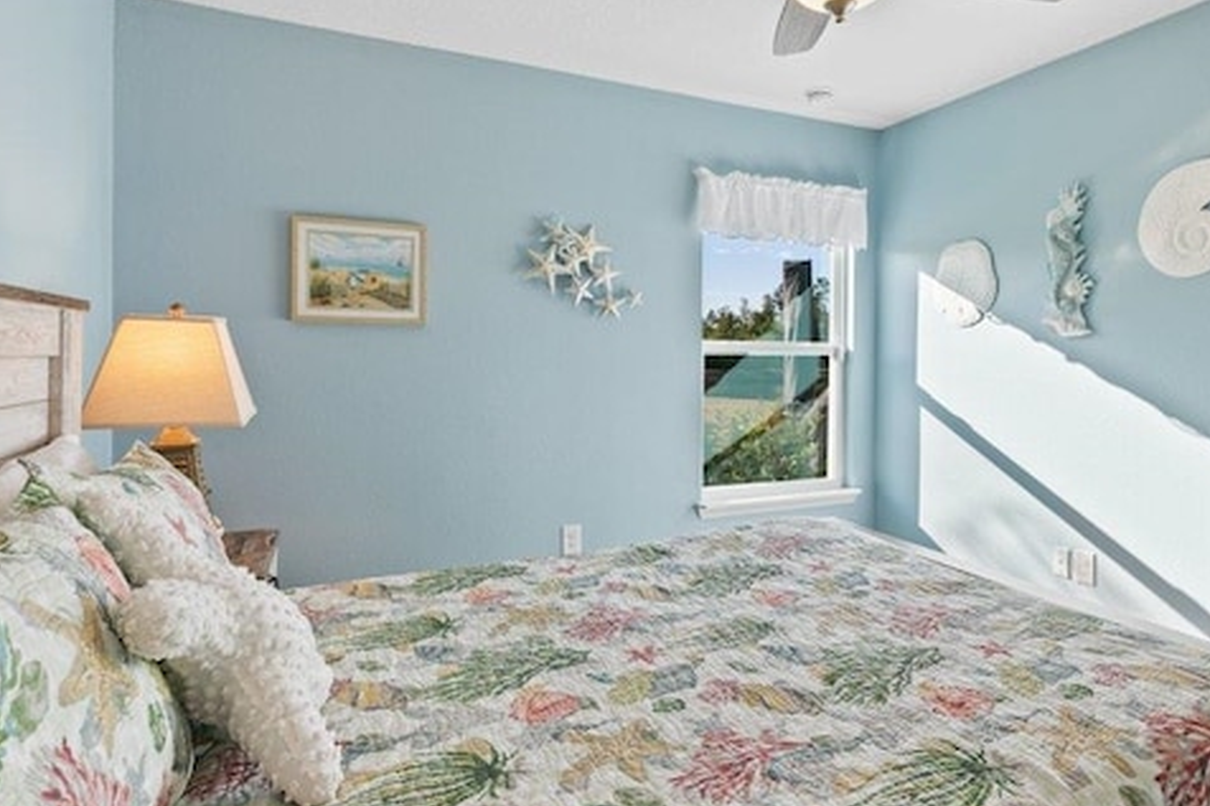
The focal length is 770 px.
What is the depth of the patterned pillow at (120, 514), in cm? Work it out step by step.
Endpoints: (28, 461), (188, 576)
Real size ≈ 27.9 cm
Apparent size = √((188 − 28)² + (576 − 461)²) = 197 px
Distance from the camera = focal length × real size / apparent size = 770 × 27.9 / 197 = 109.1 cm
